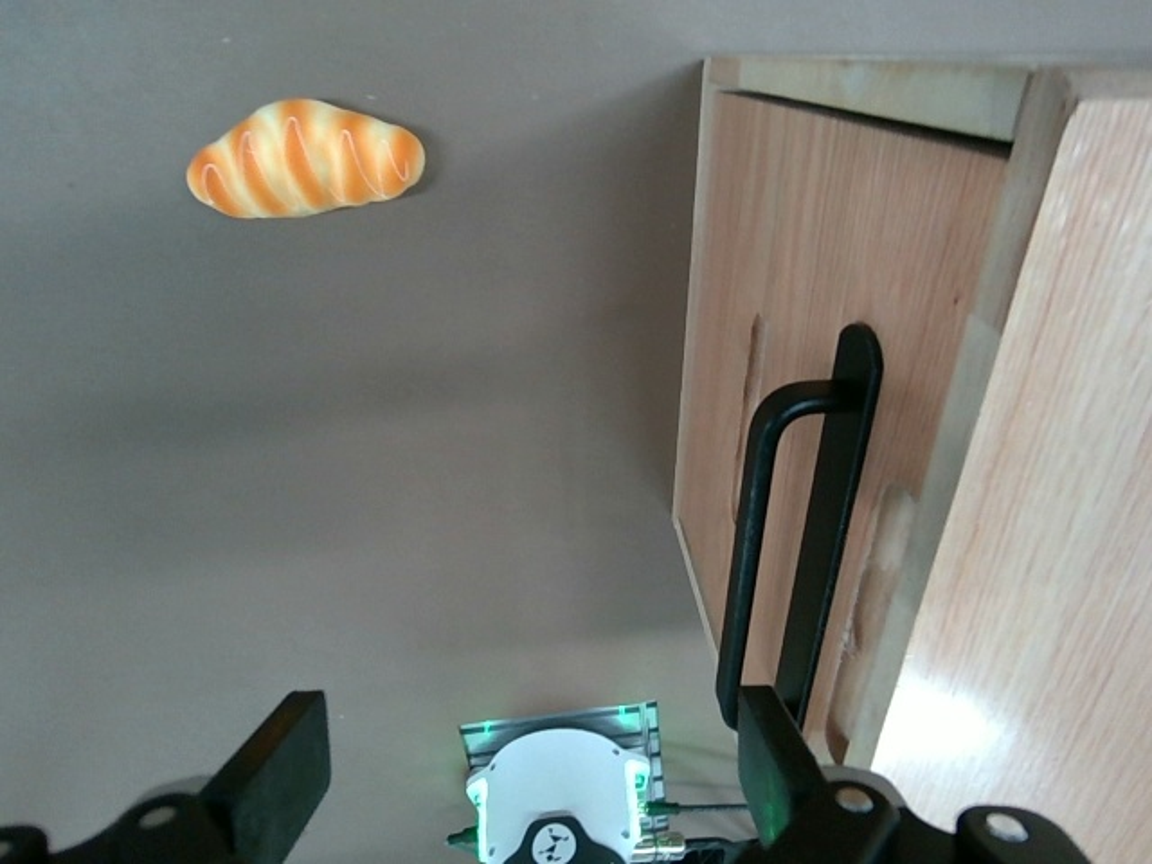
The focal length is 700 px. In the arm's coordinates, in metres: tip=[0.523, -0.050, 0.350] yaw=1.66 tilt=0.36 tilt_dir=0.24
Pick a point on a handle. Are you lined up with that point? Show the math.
Handle: at (832, 510)
Going straight down, the gripper lands at: (528, 257)
Gap right in the image ~ 0.109 m
Gap up in the image ~ -0.022 m
Image right, in the arm's axes = (cos(yaw), sin(yaw)) = (cos(1.66), sin(1.66)) = (-0.089, 0.996)
Image up, in the arm's axes = (-sin(yaw), cos(yaw)) = (-0.996, -0.089)
Move = gap right * image right + gap up * image up = 0.109 * (-0.089, 0.996) + (-0.022) * (-0.996, -0.089) = (0.012, 0.111) m
New position = tip + move = (0.523, -0.050) + (0.012, 0.111) = (0.535, 0.061) m
Distance to move = sqrt(0.012**2 + 0.111**2) = 0.112 m
Lined up (within 0.02 m)? 0.112 >= 0.02, so no
